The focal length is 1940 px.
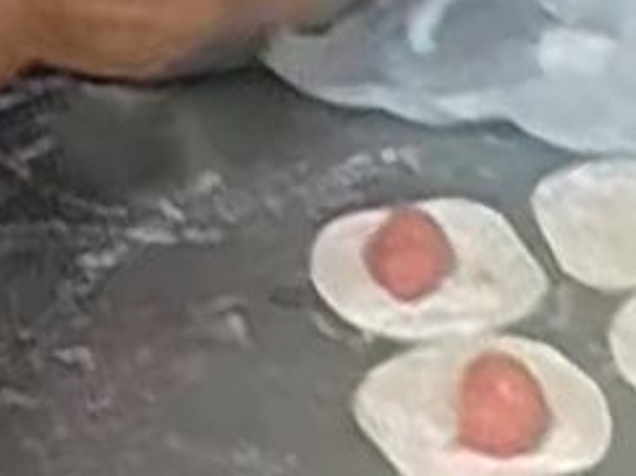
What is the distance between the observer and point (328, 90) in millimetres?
869

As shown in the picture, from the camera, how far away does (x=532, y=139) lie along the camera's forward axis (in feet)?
2.75

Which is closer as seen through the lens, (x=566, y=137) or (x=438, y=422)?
(x=438, y=422)

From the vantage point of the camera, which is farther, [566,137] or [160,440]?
[566,137]

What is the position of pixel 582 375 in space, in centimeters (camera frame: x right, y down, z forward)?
(10.0, 5.2, 73.1)

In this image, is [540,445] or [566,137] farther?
[566,137]

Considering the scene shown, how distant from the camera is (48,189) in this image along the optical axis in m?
0.84

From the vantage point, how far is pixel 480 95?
2.779 ft

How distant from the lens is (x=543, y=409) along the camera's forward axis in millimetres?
717

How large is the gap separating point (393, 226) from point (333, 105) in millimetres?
94

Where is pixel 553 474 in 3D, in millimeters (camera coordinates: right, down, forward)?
(85, 85, 702)

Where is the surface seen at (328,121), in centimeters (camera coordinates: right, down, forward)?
(0.5, -5.1, 85.9)

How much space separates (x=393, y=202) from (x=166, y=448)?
0.524 ft

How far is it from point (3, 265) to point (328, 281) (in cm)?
13.3

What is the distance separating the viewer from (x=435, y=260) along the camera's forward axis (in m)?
0.78

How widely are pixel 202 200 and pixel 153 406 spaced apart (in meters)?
0.12

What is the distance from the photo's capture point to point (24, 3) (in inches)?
28.45

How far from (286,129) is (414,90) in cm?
6.0

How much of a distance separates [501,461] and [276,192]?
0.18 meters

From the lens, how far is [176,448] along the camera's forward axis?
0.71m

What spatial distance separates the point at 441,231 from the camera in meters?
0.79
